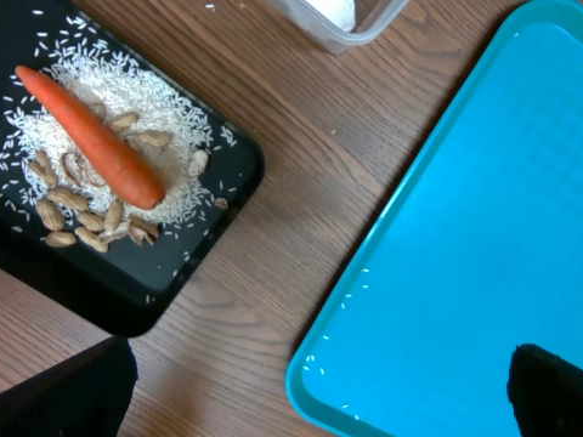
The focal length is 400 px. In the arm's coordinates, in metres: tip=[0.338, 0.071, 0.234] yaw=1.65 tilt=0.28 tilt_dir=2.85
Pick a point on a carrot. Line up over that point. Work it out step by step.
Carrot: at (118, 163)
Spot straight below the gripper: (294, 203)
Gap right in the image ≈ -0.125 m
Gap up in the image ≈ 0.035 m
Image right, in the arm's axes = (cos(yaw), sin(yaw)) = (cos(1.65), sin(1.65)) = (-0.079, 0.997)
Image up, in the arm's axes = (-sin(yaw), cos(yaw)) = (-0.997, -0.079)
Move = gap right × image right + gap up × image up = -0.125 × (-0.079, 0.997) + 0.035 × (-0.997, -0.079) = (-0.025, -0.127) m
Target = tip + move = (0.338, 0.071) + (-0.025, -0.127) = (0.313, -0.056) m
Length of the move = √((-0.025)² + (-0.127)²) = 0.129 m
Already lined up (within 0.02 m)? 0.129 ≥ 0.02, so no
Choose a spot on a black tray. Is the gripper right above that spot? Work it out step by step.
Black tray: at (118, 287)
Spot straight below the gripper: (294, 203)
Gap right in the image ≈ -0.147 m
Gap up in the image ≈ -0.070 m
Image right, in the arm's axes = (cos(yaw), sin(yaw)) = (cos(1.65), sin(1.65)) = (-0.079, 0.997)
Image up, in the arm's axes = (-sin(yaw), cos(yaw)) = (-0.997, -0.079)
Move = gap right × image right + gap up × image up = -0.147 × (-0.079, 0.997) + (-0.070) × (-0.997, -0.079) = (0.081, -0.141) m
Target = tip + move = (0.338, 0.071) + (0.081, -0.141) = (0.419, -0.070) m
Length of the move = √(0.081² + (-0.141)²) = 0.163 m
Lined up (within 0.02 m)? 0.163 ≥ 0.02, so no
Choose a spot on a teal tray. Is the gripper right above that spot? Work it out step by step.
Teal tray: at (536, 243)
Spot straight below the gripper: (294, 203)
Gap right in the image ≈ 0.216 m
Gap up in the image ≈ -0.036 m
Image right, in the arm's axes = (cos(yaw), sin(yaw)) = (cos(1.65), sin(1.65)) = (-0.079, 0.997)
Image up, in the arm's axes = (-sin(yaw), cos(yaw)) = (-0.997, -0.079)
Move = gap right × image right + gap up × image up = 0.216 × (-0.079, 0.997) + (-0.036) × (-0.997, -0.079) = (0.019, 0.218) m
Target = tip + move = (0.338, 0.071) + (0.019, 0.218) = (0.357, 0.289) m
Length of the move = √(0.019² + 0.218²) = 0.219 m
Lined up (within 0.02 m)? 0.219 ≥ 0.02, so no
